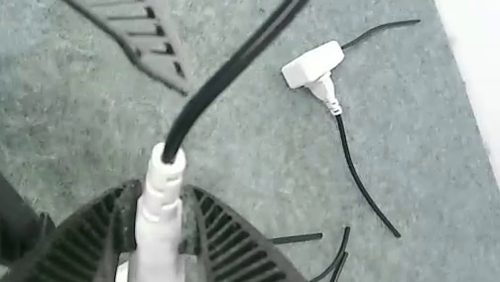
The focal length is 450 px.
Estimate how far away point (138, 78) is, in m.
0.33
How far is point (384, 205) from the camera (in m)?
0.40
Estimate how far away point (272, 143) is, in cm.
36.5
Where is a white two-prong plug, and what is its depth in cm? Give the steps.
Location: (156, 235)
Opposite edges: (135, 221), (181, 223)
Apparent span = √((181 - 135)² + (223 - 221)²) = 46 px
True span ≈ 1.1 cm
Distance = focal length · true span / apparent span = 450 · 1.1 / 46 = 10.8 cm
